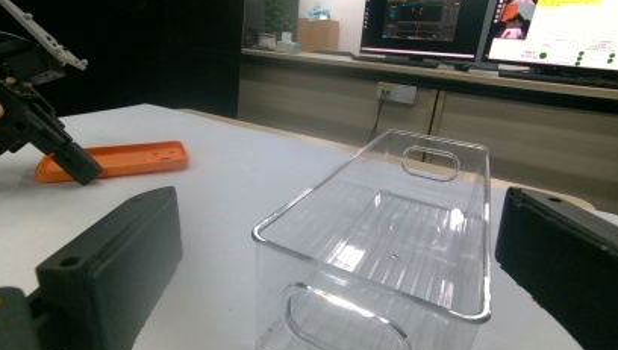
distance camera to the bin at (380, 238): 28.9 cm
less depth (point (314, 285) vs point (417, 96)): point (314, 285)
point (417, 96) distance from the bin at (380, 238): 131.1 cm
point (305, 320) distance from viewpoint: 14.4 cm
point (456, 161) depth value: 33.0 cm
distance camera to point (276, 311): 15.1 cm
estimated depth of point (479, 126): 140.6 cm
